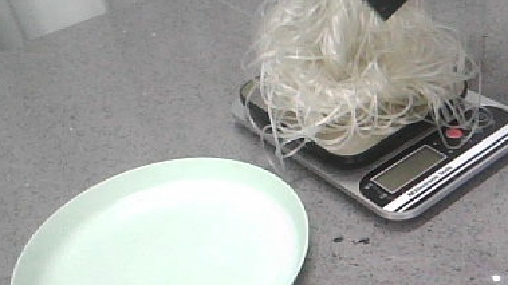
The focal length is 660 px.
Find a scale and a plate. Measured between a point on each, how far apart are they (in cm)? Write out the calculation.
Scale: pixel (397, 174), depth ~ 44.5 cm
Plate: pixel (204, 234), depth ~ 44.4 cm
Gap across the image ~ 13.7 cm
Depth gap = 44.5 - 44.4 = 0.1 cm
Total distance = sqrt(gap across the image**2 + depth gap**2) = sqrt(13.7**2 + 0.1**2) = 13.7 cm
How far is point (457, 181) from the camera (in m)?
0.439
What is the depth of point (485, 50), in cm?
60.9
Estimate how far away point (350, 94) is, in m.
0.453
